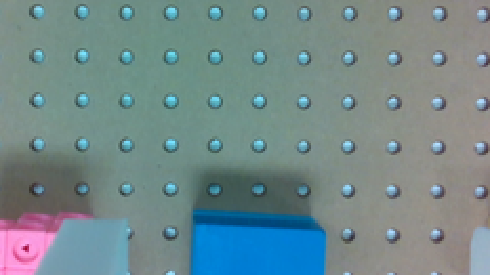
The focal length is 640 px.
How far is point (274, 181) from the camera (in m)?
0.360
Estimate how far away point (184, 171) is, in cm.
36.0
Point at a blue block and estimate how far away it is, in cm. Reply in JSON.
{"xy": [257, 271], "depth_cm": 33.0}
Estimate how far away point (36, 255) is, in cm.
32.3
